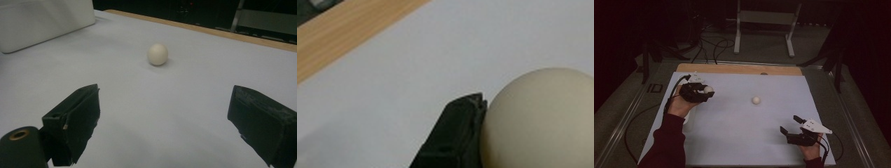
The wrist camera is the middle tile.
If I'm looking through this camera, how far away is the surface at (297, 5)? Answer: 146.7 centimetres
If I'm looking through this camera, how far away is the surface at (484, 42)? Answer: 34.0 centimetres
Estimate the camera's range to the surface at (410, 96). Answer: 32.2 centimetres
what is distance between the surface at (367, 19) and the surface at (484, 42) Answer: 15.2 centimetres
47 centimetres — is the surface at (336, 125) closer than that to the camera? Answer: yes
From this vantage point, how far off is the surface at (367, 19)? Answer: 42.5 centimetres
